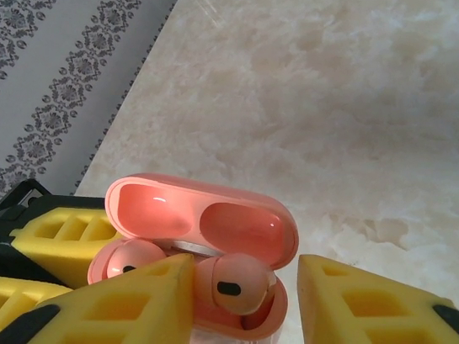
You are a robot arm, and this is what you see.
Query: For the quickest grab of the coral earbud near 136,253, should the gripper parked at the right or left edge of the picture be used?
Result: Left
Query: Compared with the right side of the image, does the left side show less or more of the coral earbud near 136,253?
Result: More
